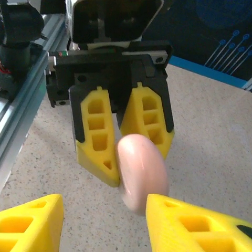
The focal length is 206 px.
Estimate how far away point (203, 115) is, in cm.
56.2
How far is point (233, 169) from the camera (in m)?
0.470
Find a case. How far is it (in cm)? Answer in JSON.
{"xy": [142, 165], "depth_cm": 10.9}
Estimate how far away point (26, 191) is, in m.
0.317
